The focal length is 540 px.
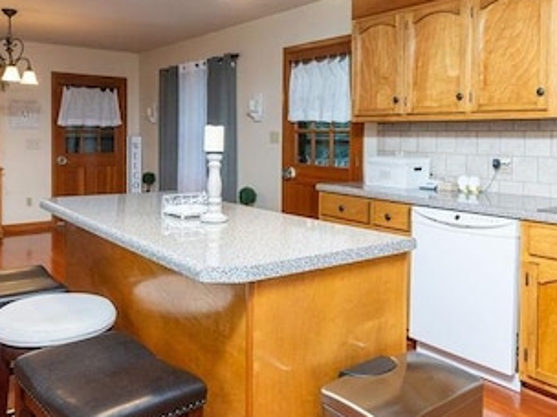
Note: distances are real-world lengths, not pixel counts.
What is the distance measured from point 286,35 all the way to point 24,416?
12.8 ft

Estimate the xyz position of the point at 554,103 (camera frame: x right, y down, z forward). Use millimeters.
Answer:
(1433, -554, 2771)

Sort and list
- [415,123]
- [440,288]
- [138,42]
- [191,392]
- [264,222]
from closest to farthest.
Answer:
[191,392], [264,222], [440,288], [415,123], [138,42]

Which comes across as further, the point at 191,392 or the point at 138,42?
the point at 138,42

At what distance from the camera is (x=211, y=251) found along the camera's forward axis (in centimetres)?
156

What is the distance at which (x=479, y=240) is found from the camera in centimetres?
284

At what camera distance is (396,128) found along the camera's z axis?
396cm

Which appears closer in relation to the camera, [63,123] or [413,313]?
[413,313]

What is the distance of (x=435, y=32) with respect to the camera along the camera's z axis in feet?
10.8

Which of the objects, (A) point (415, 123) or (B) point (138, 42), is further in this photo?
(B) point (138, 42)

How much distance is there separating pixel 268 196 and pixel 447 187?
6.63 feet

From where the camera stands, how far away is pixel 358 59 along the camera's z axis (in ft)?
12.5

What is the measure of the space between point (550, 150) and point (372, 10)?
4.94 ft

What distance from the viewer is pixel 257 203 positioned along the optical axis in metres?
5.36

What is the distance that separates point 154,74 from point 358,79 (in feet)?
12.8

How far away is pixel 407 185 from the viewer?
354 cm

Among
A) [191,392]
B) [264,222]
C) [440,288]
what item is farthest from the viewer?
[440,288]

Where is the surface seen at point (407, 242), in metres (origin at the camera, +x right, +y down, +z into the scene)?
(0.41, 0.10, 1.75)

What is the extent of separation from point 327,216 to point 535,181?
1.37 metres

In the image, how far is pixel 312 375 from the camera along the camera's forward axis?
1.66 metres

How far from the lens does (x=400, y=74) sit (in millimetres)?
3518

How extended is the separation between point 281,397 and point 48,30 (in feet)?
17.9

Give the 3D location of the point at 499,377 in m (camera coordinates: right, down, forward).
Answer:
(1.14, 0.86, 2.93)
